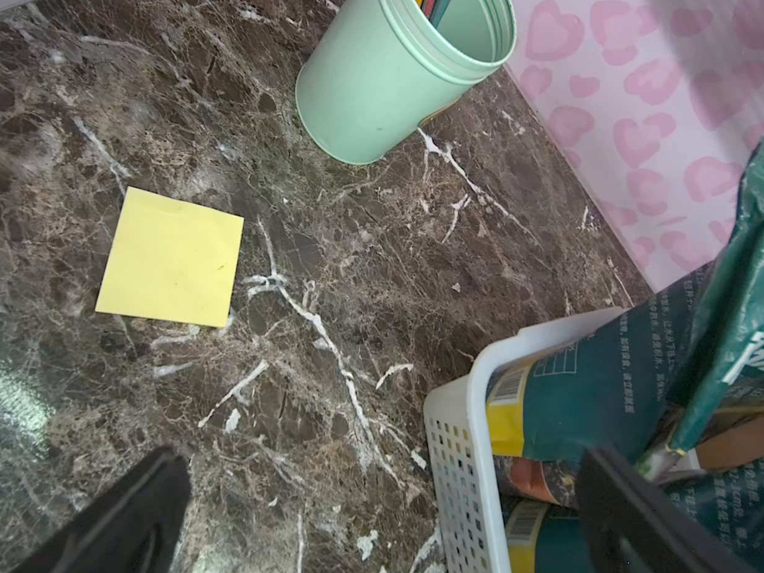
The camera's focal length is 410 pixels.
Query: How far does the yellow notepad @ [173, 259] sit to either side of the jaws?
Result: Around 140mm to the left.
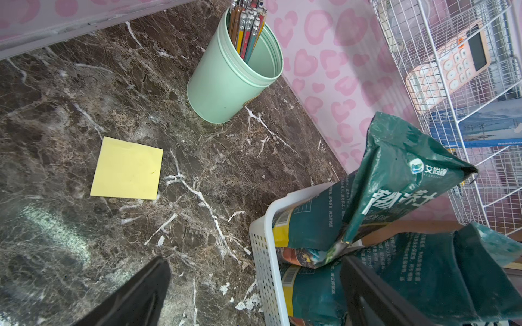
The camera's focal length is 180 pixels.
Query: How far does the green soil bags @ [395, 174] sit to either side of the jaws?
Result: Around 143mm to the right.
